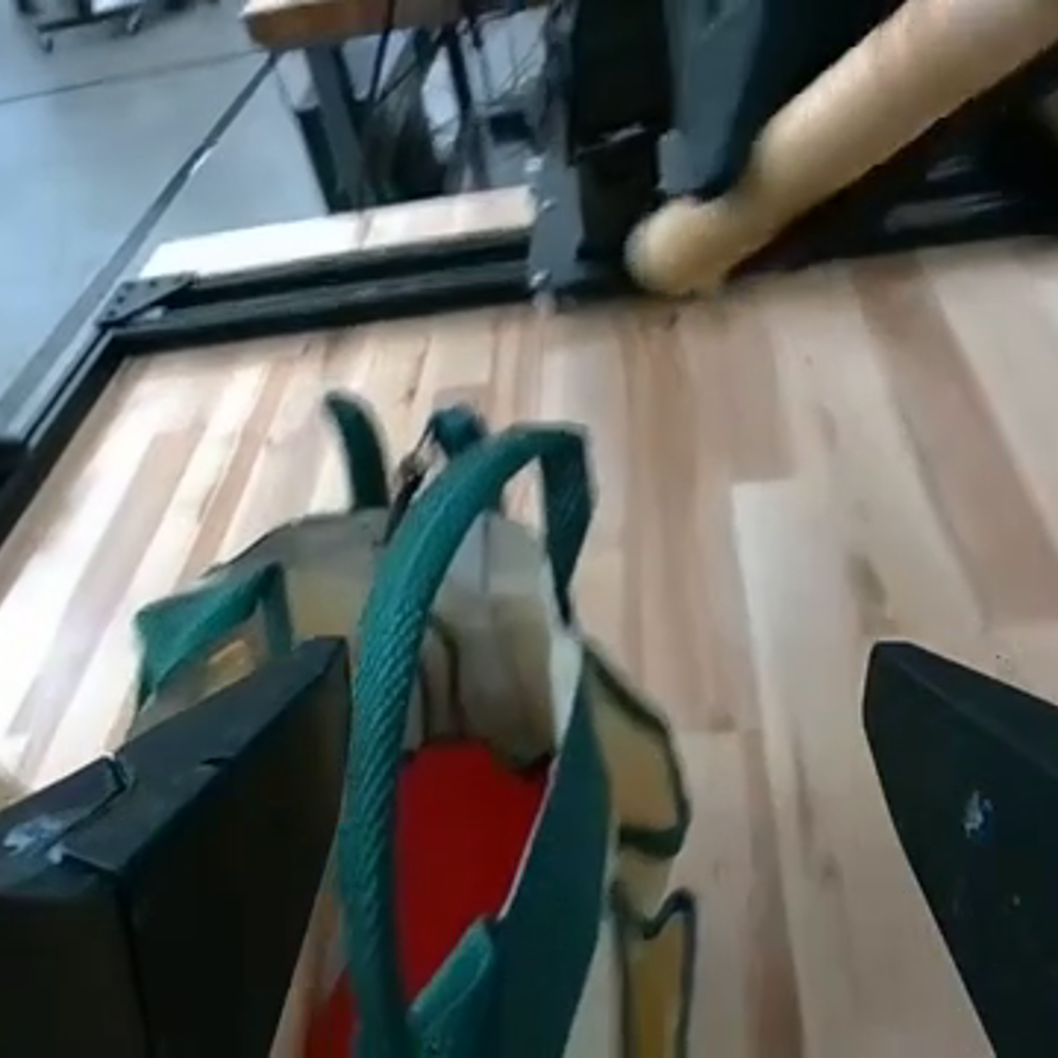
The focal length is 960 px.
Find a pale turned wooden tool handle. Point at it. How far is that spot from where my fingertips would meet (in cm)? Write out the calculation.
Where the fingertips would meet: at (620, 703), depth ≈ 11.0 cm
Pale turned wooden tool handle: at (889, 101), depth ≈ 14.5 cm
Forward = object depth − fingertip depth = 14.5 − 11.0 = 3.5 cm
Right of the fingertips ≈ 4.5 cm
Down from the fingertips ≈ -8.6 cm
Distance = √(forward² + right² + down²) = √(3.5² + 4.5² + (-8.6)²) = 10.3 cm
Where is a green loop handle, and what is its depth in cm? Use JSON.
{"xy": [451, 504], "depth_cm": 17.1}
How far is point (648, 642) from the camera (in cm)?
41.6
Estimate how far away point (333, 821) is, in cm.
9.8
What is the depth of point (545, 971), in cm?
17.8
